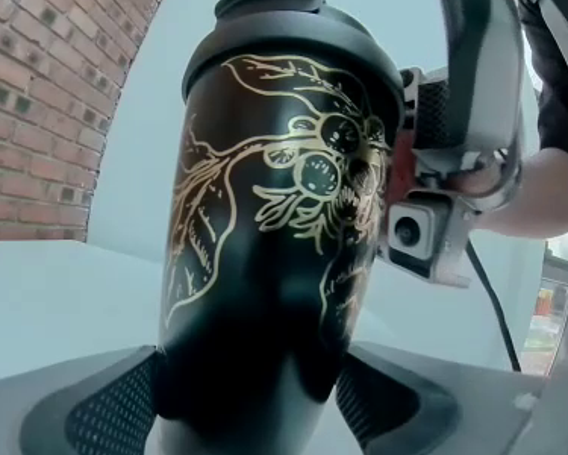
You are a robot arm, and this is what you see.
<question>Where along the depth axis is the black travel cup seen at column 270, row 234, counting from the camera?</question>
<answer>The black travel cup seen at column 270, row 234 appears at a camera distance of 0.070 meters.</answer>
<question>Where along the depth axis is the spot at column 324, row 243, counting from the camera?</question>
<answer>The spot at column 324, row 243 appears at a camera distance of 0.075 meters.</answer>
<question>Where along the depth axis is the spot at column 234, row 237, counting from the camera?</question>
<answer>The spot at column 234, row 237 appears at a camera distance of 0.070 meters.</answer>
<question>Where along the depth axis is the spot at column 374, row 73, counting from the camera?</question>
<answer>The spot at column 374, row 73 appears at a camera distance of 0.077 meters.</answer>
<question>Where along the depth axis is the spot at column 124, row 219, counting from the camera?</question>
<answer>The spot at column 124, row 219 appears at a camera distance of 0.559 meters.</answer>
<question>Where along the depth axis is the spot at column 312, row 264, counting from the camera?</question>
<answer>The spot at column 312, row 264 appears at a camera distance of 0.074 meters.</answer>
